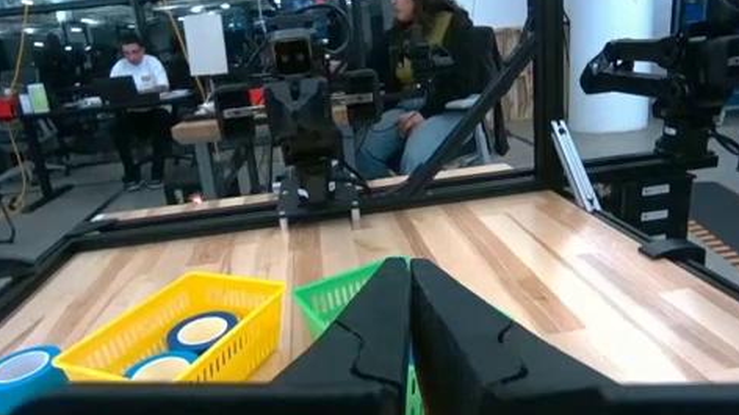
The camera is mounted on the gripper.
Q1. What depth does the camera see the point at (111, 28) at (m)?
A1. 3.930

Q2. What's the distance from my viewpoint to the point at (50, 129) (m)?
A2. 4.049

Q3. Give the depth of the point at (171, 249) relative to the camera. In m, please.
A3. 0.711

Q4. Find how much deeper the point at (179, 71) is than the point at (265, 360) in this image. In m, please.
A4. 3.422

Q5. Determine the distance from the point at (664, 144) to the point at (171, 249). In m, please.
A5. 0.804

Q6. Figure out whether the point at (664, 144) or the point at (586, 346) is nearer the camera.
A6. point at (586, 346)

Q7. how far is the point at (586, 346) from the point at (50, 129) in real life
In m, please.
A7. 4.632

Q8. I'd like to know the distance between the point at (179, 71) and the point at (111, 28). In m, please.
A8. 0.685

